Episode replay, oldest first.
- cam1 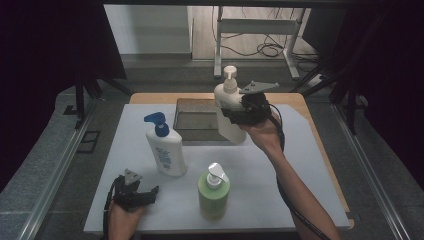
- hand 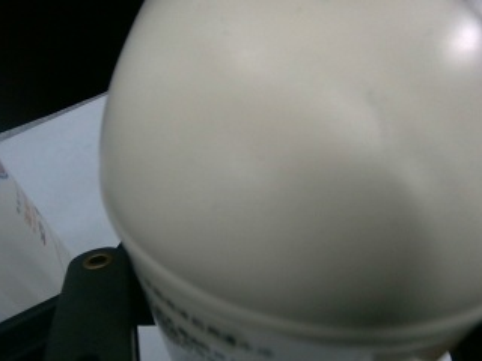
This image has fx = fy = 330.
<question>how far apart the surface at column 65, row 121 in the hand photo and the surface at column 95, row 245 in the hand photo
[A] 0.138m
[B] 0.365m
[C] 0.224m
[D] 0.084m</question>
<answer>C</answer>
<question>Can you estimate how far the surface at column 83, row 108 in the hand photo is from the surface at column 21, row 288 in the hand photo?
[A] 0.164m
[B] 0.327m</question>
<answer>B</answer>
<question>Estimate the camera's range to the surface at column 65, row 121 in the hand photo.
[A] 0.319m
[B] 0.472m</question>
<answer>B</answer>
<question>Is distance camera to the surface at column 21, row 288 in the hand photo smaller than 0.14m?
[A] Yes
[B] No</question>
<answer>B</answer>
